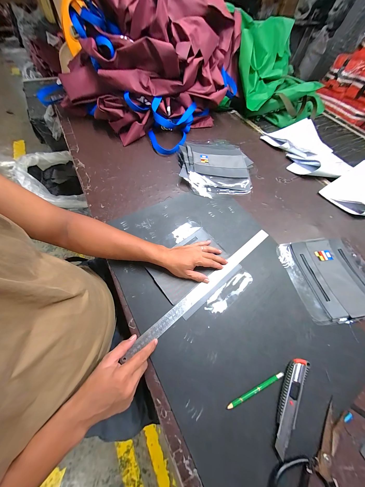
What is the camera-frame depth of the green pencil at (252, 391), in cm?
31.9
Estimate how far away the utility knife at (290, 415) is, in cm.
31.3
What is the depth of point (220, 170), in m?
0.621
